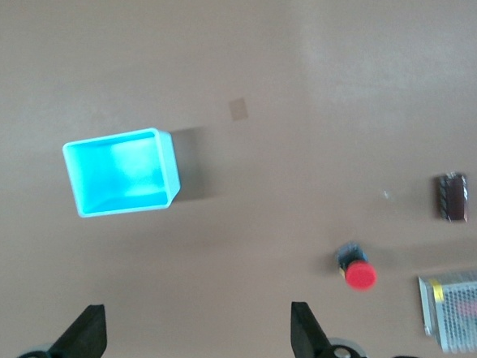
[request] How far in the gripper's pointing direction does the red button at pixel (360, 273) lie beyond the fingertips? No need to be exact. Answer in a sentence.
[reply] Projected onto the approach axis, the distance from the fingertips to the red button at pixel (360, 273) comes to 9 in.
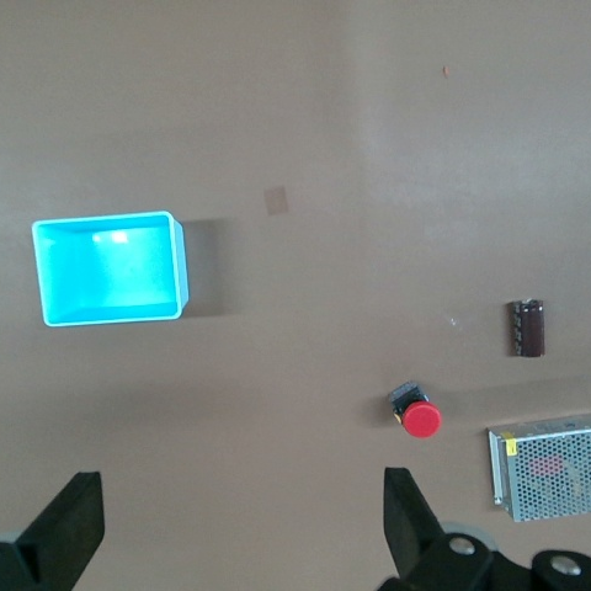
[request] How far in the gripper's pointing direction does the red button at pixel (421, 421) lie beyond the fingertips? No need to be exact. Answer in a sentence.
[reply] Projected onto the approach axis, the distance from the fingertips to the red button at pixel (421, 421) comes to 12 in.
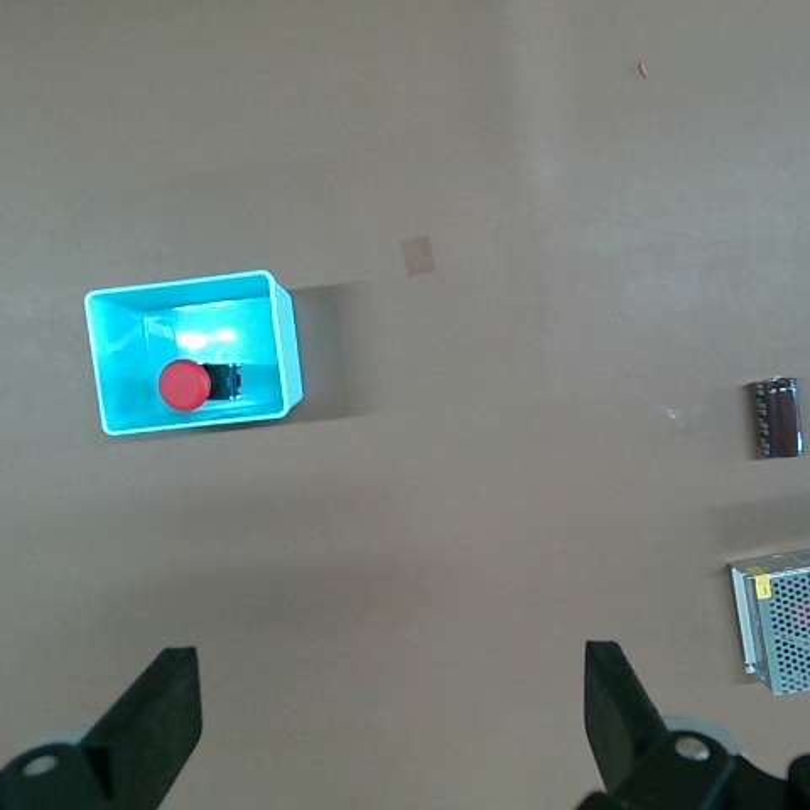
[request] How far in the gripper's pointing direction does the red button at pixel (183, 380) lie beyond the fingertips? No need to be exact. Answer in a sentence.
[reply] Projected onto the approach axis, the distance from the fingertips to the red button at pixel (183, 380) comes to 12 in.
